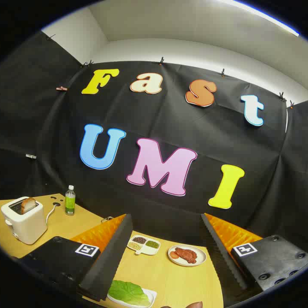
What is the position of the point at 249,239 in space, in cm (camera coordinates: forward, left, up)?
(6.6, -6.8, -7.3)

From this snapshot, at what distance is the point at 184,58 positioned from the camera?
92.5 cm

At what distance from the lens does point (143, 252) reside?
1.618 ft

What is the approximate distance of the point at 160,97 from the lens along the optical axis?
85.5 cm

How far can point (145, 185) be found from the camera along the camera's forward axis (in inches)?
31.27

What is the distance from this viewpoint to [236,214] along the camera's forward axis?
0.671 meters

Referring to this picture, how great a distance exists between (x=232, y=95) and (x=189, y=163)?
61.5 cm

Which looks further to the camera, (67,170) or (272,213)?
(67,170)

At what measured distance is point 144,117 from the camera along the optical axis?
2.806 ft

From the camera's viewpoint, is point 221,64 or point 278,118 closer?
point 278,118

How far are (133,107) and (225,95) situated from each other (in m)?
0.626

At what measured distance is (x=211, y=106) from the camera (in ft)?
2.569

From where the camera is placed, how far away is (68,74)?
99.3 cm

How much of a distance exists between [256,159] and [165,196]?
616mm

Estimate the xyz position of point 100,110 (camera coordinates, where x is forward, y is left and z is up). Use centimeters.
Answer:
(93.1, 39.5, 36.3)

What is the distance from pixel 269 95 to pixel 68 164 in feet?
5.461

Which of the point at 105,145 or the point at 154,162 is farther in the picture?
the point at 105,145
